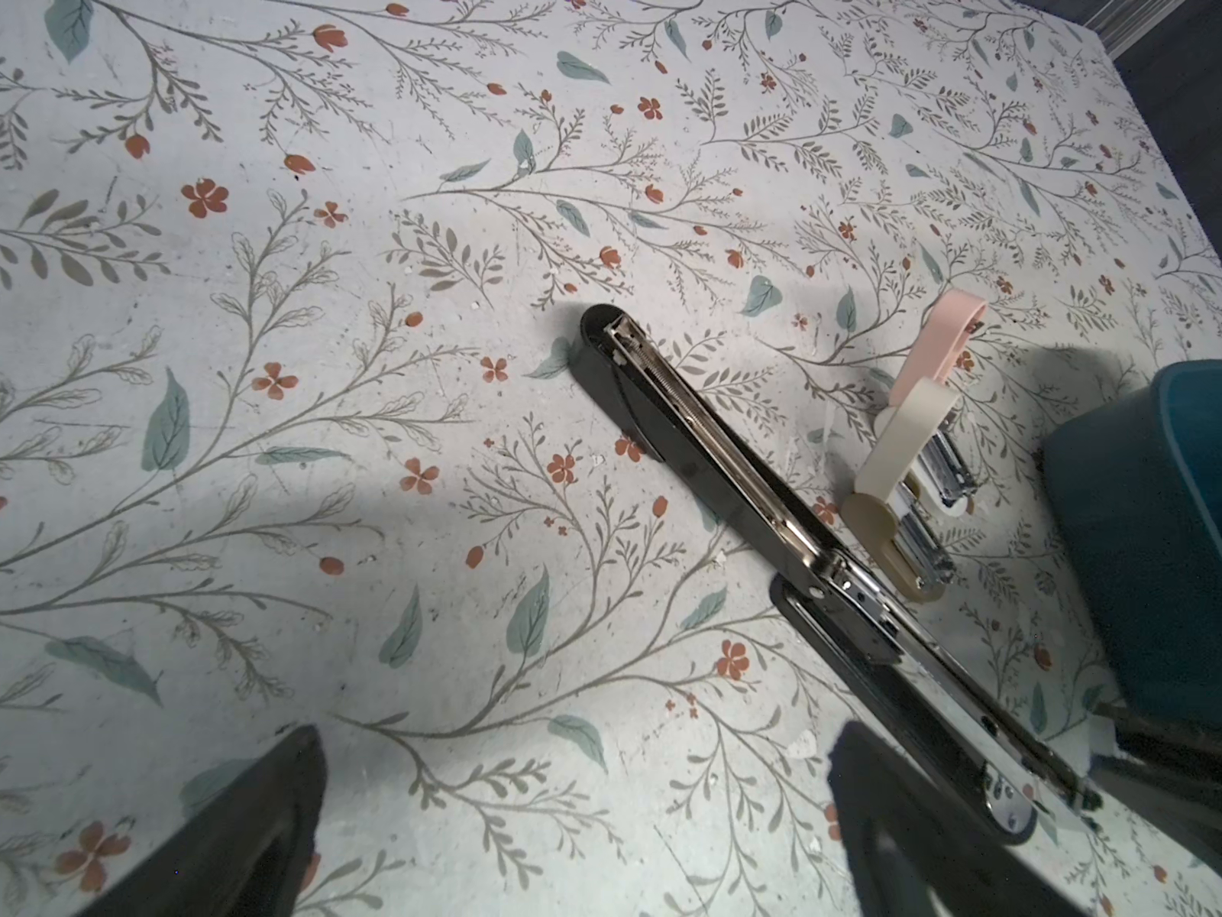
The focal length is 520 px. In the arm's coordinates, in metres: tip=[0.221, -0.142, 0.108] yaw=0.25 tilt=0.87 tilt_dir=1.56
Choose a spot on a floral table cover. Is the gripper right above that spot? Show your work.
Floral table cover: at (248, 485)
Going straight down, the gripper lands at: (490, 716)
Error right in the image ≈ -0.088 m
Error up in the image ≈ 0.070 m
Image right, in the arm's axes = (cos(yaw), sin(yaw)) = (cos(0.25), sin(0.25)) = (0.969, 0.247)
Image up, in the arm's axes = (-sin(yaw), cos(yaw)) = (-0.247, 0.969)
Move = error right × image right + error up × image up = -0.088 × (0.969, 0.247) + 0.070 × (-0.247, 0.969) = (-0.103, 0.046) m
New position = tip + move = (0.221, -0.142) + (-0.103, 0.046) = (0.118, -0.096) m
Distance to move = √((-0.103)² + 0.046²) = 0.113 m
Lined up (within 0.02 m)? 0.113 ≥ 0.02, so no
